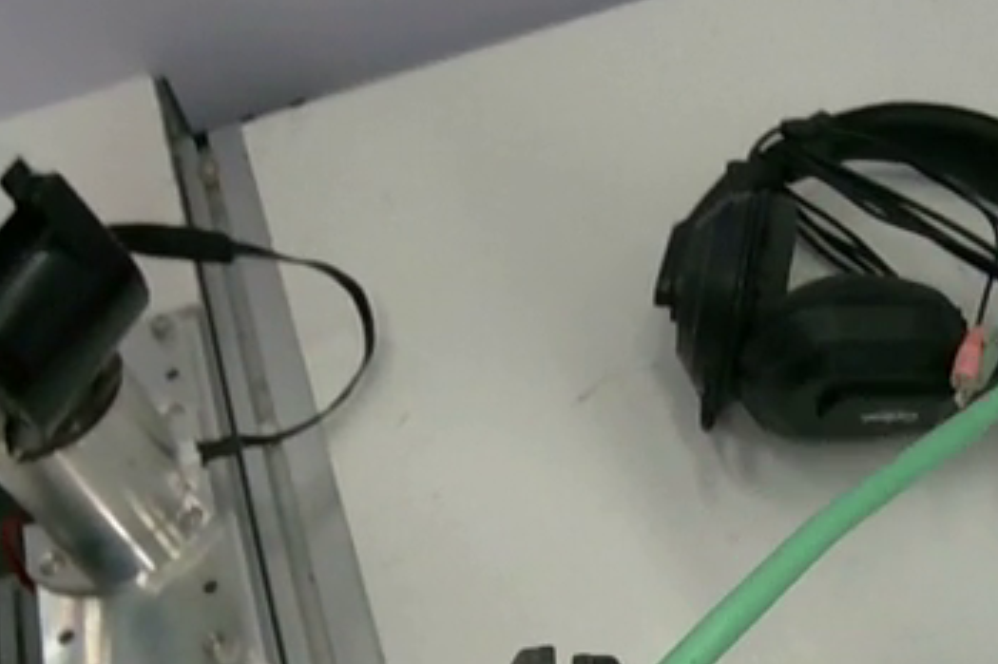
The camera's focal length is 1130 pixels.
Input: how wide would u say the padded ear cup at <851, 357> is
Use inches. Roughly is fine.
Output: around 3 inches
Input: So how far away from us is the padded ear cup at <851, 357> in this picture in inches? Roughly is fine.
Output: around 16 inches
